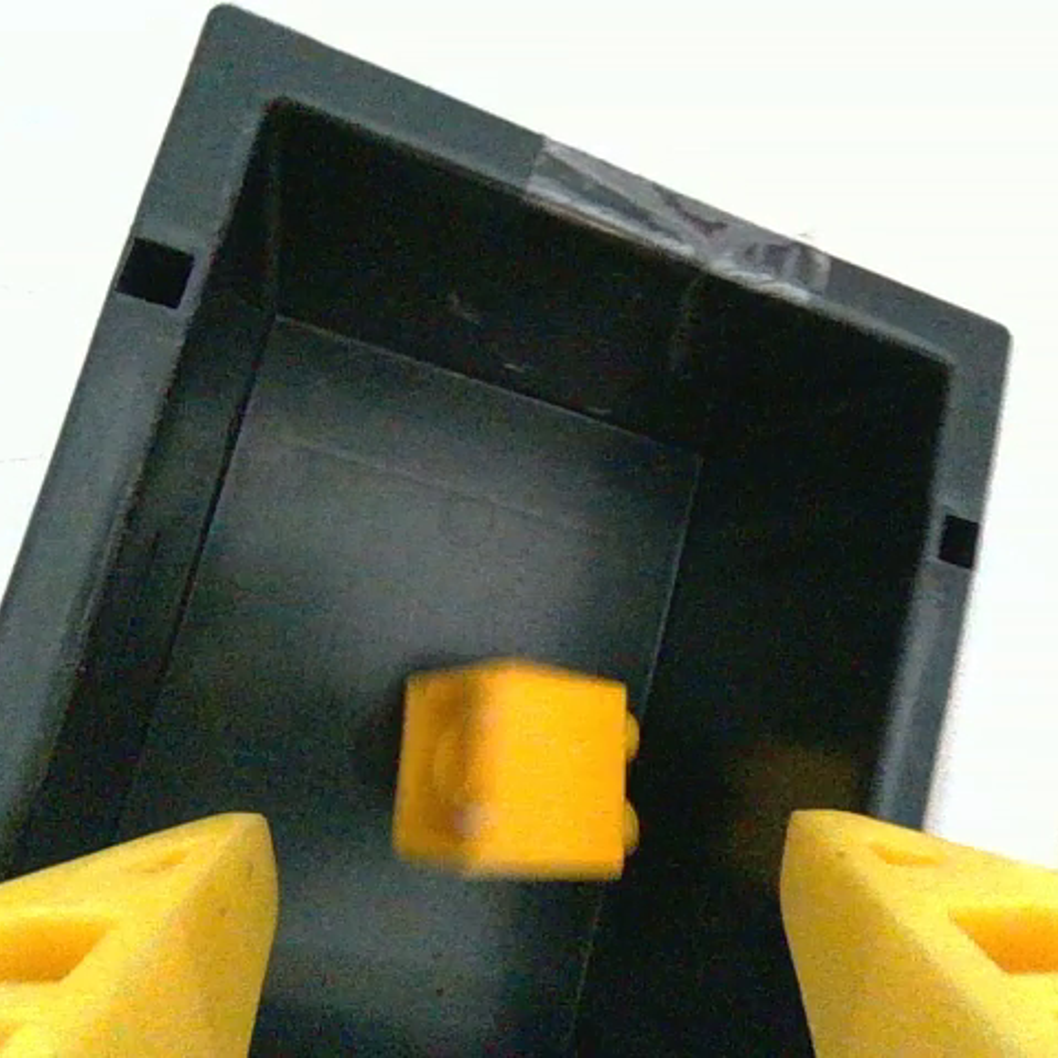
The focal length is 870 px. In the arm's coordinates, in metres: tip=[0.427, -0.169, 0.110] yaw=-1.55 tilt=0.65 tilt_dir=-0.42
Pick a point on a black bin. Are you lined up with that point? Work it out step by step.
Black bin: pixel (441, 391)
Spot straight below the gripper: (428, 785)
Offset right in the picture ≈ 0.010 m
Offset up in the picture ≈ 0.076 m
Picture right, in the arm's axes = (cos(yaw), sin(yaw)) = (cos(-1.55), sin(-1.55)) = (0.021, -1.000)
Picture up, in the arm's axes = (-sin(yaw), cos(yaw)) = (1.000, 0.021)
Move = offset right × picture right + offset up × picture up = 0.010 × (0.021, -1.000) + 0.076 × (1.000, 0.021) = (0.076, -0.008) m
New position = tip + move = (0.427, -0.169) + (0.076, -0.008) = (0.503, -0.177) m
Distance to move = √(0.076² + (-0.008)²) = 0.076 m
Lined up (within 0.02 m)? 0.076 ≥ 0.02, so no
